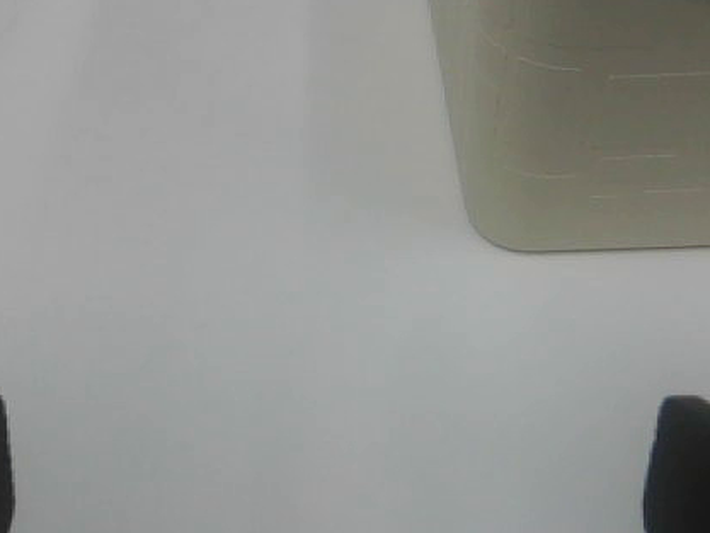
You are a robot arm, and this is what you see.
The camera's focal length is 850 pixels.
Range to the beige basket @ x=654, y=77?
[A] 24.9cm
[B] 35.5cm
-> B
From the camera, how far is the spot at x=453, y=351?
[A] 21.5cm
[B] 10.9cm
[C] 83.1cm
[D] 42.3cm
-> D
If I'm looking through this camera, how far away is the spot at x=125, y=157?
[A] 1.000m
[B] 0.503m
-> B
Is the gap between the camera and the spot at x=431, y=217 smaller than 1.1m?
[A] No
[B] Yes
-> B
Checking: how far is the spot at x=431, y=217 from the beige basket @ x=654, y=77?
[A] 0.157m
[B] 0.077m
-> A
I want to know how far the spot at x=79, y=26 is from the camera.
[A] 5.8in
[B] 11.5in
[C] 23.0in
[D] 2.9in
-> C
